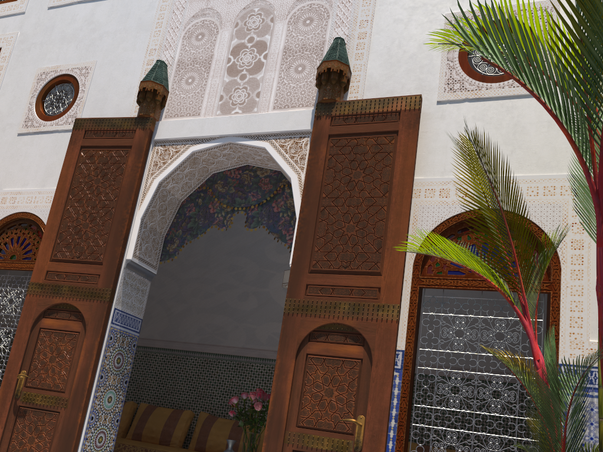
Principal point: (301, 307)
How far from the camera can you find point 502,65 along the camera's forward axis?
1480 mm

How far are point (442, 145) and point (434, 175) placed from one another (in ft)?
0.56

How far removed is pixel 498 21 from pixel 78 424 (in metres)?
2.64

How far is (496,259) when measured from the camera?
172 centimetres

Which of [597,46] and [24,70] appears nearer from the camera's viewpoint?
[597,46]

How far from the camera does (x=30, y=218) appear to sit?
3437 mm

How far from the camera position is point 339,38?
2.94m

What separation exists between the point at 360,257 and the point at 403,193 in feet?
1.25

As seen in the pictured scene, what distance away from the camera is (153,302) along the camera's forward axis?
5.76 meters

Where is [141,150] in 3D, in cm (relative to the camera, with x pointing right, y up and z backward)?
(-99, 97, -318)

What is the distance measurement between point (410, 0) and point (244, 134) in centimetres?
121

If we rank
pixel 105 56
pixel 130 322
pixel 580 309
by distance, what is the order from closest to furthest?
pixel 580 309, pixel 130 322, pixel 105 56

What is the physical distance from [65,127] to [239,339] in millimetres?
2541

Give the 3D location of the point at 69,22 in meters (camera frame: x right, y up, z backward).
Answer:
(-1.74, 2.14, -3.86)

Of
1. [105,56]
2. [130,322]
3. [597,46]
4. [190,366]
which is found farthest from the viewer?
[190,366]

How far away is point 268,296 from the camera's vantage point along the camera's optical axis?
5312mm

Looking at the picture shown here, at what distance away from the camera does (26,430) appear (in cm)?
287

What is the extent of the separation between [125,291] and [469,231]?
1.97 meters

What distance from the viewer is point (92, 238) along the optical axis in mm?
3101

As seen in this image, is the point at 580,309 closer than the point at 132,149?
Yes

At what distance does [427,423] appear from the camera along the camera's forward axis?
449 cm

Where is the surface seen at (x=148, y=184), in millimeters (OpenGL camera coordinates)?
(-940, 757, -3174)

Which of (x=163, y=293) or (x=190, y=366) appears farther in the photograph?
(x=163, y=293)
